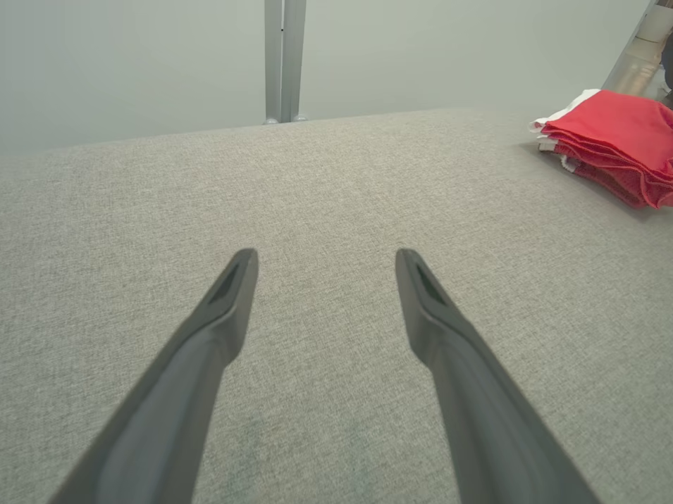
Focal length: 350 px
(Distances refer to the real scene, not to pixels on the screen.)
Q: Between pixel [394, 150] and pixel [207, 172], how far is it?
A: Looks like 0.195 m.
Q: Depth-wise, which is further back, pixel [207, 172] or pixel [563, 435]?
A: Farther: pixel [207, 172]
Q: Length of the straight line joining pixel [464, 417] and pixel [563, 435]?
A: Somewhere around 0.171 m.
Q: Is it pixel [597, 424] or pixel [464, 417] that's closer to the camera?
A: It looks like pixel [464, 417] is nearer.
